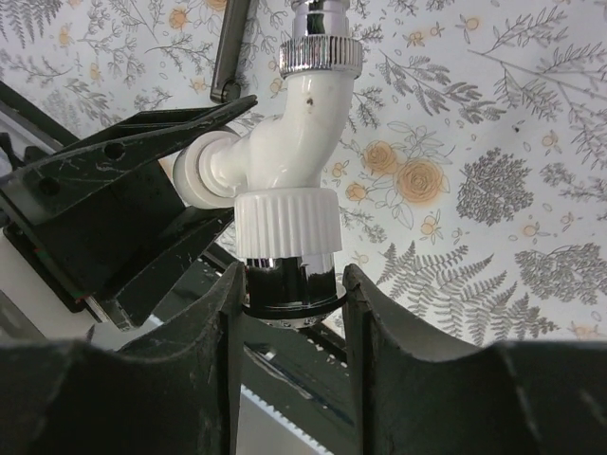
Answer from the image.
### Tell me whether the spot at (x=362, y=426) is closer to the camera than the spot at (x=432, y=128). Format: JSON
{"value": true}

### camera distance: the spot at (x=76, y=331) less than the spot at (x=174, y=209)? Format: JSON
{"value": true}

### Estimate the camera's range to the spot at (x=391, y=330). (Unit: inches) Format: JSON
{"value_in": 3.2}

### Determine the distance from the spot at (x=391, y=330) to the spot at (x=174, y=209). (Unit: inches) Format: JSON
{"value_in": 7.3}

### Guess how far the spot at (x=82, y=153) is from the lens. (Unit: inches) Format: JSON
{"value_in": 6.4}

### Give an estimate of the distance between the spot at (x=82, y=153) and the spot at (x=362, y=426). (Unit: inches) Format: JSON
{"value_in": 6.1}

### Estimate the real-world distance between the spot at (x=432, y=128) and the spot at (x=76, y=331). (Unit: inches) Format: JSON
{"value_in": 11.4}

